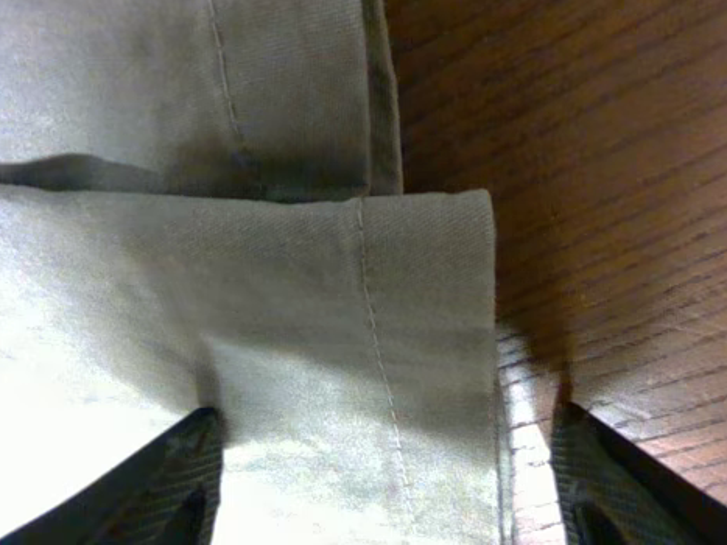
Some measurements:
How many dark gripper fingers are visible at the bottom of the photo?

Two fingers

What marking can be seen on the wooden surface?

It has dark, roughly parallel grain lines running across it.

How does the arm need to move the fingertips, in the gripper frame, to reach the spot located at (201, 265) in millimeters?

left 30; up 36; forward 4

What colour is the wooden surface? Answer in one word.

Brown

